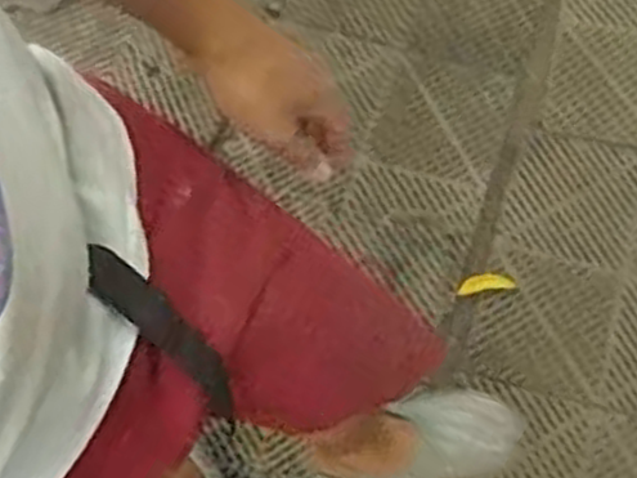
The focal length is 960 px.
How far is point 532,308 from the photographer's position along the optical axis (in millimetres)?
1371

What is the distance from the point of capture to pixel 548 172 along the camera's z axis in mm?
1453

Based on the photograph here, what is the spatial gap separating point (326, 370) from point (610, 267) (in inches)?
30.09

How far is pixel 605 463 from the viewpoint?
51.28 inches

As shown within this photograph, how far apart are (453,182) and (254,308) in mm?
817

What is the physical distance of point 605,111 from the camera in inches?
57.59

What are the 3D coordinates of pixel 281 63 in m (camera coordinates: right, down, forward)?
(-0.023, -0.114, 0.636)

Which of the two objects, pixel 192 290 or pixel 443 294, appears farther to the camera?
pixel 443 294

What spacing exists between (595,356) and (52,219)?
1.03 metres

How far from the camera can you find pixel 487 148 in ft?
4.86

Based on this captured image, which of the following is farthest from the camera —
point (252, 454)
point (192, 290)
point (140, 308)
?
point (252, 454)

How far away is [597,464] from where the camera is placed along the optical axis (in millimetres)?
1305

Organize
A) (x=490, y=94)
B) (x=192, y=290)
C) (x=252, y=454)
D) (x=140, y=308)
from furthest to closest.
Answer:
(x=490, y=94) > (x=252, y=454) > (x=192, y=290) > (x=140, y=308)

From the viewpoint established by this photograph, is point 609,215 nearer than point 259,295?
No

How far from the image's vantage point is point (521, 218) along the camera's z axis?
1.43 metres

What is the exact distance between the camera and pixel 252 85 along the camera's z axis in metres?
0.62

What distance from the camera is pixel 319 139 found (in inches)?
27.33

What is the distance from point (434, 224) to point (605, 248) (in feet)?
0.84

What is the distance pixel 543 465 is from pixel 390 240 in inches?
15.35

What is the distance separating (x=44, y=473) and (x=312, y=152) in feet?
0.87

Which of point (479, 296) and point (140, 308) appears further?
point (479, 296)

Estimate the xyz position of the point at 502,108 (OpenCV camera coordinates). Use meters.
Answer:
(0.289, -0.205, 1.497)

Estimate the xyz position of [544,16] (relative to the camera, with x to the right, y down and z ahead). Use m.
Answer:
(0.370, -0.365, 1.548)
